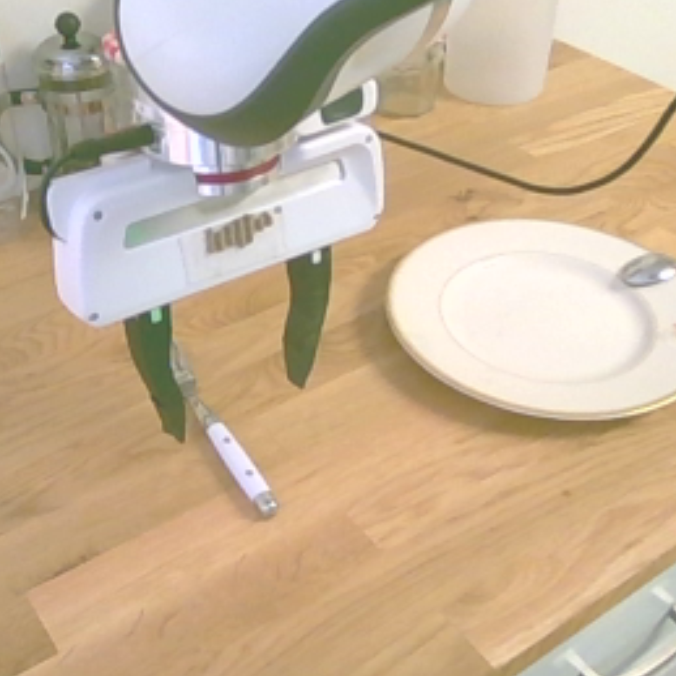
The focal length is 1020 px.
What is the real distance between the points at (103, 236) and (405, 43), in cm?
18.4
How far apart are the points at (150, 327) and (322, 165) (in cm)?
13.3
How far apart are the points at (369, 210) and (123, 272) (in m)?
0.160
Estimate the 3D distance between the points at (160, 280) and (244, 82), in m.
0.198
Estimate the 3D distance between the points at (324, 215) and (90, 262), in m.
0.146
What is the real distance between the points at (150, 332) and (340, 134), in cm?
15.2
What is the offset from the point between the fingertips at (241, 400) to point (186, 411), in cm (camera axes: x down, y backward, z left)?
0.3, 3.6, 3.2
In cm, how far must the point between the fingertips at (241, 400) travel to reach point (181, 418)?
5.0
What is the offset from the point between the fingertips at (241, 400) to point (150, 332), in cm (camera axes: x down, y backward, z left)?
-4.5, 7.3, 4.9
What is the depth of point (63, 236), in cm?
52.3
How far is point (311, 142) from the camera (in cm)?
55.3
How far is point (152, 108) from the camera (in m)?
0.513
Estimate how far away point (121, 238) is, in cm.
52.4
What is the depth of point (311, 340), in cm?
63.6
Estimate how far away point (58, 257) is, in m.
0.535
